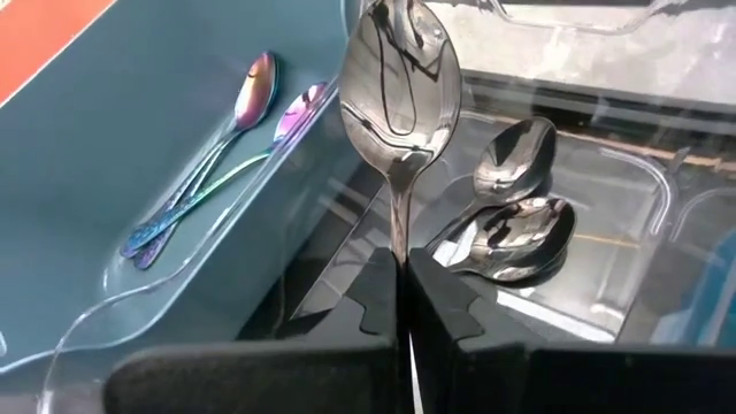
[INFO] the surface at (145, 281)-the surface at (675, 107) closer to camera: The surface at (675, 107).
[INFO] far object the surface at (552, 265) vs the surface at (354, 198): The surface at (354, 198).
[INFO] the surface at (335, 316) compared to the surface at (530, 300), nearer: The surface at (335, 316).
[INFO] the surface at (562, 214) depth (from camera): 0.180 m.
